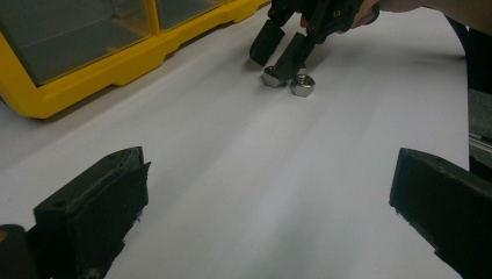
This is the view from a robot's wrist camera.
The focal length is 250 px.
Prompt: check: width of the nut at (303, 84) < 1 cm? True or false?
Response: false

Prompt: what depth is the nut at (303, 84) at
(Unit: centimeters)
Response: Estimated at 24 cm.

